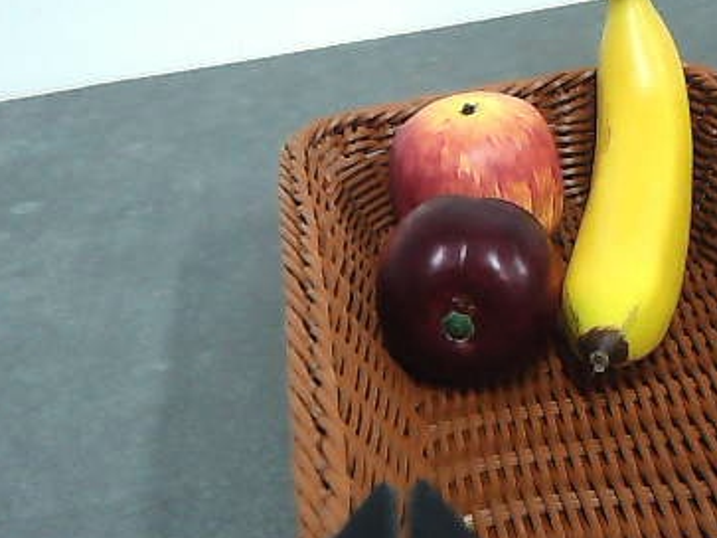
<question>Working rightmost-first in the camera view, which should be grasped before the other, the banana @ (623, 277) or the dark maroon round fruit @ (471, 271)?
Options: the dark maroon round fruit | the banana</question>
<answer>the banana</answer>
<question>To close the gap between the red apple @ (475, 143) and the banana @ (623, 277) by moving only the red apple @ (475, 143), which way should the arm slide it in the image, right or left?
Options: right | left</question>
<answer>right</answer>
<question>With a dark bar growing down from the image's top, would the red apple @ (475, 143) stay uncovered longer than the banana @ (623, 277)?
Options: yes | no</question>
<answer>no</answer>
